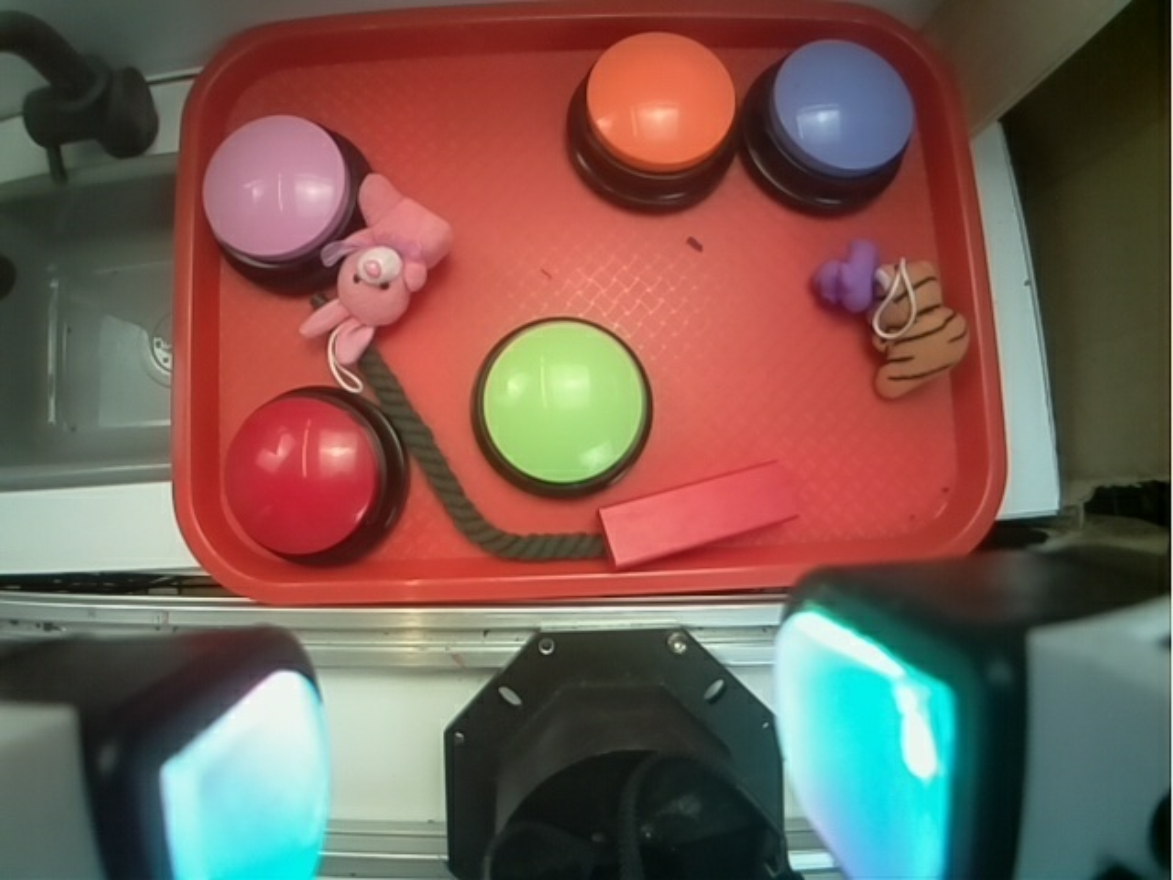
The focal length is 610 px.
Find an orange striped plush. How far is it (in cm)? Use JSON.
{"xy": [917, 329], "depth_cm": 27.8}
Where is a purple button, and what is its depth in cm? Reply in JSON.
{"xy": [840, 110], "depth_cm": 28.3}
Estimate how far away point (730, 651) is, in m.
0.286
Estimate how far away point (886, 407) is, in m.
0.307
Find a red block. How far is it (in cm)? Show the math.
Location: (699, 516)
Opposite edges: (608, 539), (793, 489)
Size in pixels = √((793 - 608)² + (539 - 489)²) = 192 px
Actual size ≈ 9.2 cm
Distance = focal length · actual size / size in pixels = 610 · 9.2 / 192 = 29.2 cm
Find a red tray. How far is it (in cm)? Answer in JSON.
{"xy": [200, 329], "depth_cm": 29.4}
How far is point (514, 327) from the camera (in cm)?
30.7
